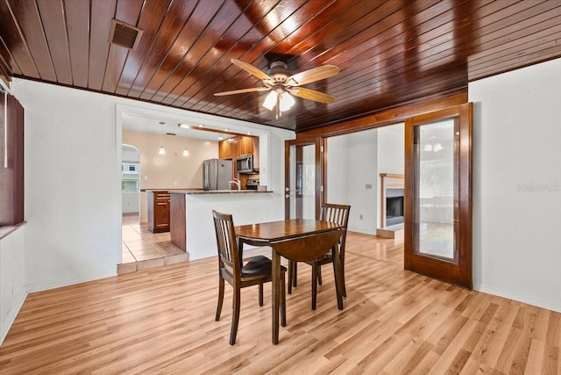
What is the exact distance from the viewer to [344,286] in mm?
2506

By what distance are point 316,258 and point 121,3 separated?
2.25 meters

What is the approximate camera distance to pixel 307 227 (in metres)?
2.31

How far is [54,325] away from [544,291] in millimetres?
4273

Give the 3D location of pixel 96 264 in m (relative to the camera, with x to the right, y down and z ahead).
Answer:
(-2.19, 0.92, 3.00)

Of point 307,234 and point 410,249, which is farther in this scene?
point 410,249

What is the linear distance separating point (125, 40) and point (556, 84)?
3.67 metres

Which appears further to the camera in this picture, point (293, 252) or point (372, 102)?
point (372, 102)

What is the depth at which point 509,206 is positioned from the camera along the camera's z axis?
251 cm

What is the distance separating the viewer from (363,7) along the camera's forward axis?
160cm

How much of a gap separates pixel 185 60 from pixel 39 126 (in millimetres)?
1853

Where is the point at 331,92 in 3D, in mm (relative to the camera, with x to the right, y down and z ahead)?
(624, -1152, 3064)

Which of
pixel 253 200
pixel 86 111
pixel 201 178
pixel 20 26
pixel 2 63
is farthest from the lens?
pixel 201 178

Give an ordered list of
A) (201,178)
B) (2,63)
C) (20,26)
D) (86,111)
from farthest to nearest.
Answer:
(201,178) > (86,111) > (2,63) > (20,26)

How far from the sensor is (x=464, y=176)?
8.94 feet

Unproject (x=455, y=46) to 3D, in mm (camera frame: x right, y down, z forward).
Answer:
(1435, -1151, 2066)

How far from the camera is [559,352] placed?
1.71 meters

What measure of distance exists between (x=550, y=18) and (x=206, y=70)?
2668mm

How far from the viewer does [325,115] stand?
407 cm

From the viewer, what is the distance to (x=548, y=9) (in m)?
1.62

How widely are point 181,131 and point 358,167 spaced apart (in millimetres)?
4291

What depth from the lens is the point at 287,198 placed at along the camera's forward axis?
487 centimetres

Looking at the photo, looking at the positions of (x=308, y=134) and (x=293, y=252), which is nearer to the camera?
(x=293, y=252)
